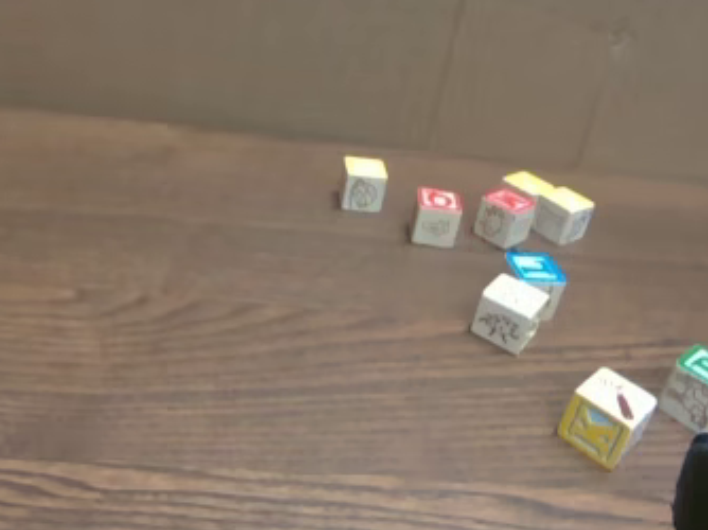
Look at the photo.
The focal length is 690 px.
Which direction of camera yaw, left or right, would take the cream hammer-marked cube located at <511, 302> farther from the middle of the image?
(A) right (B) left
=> (B)
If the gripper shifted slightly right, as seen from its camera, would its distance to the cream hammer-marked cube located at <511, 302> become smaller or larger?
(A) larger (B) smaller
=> (B)
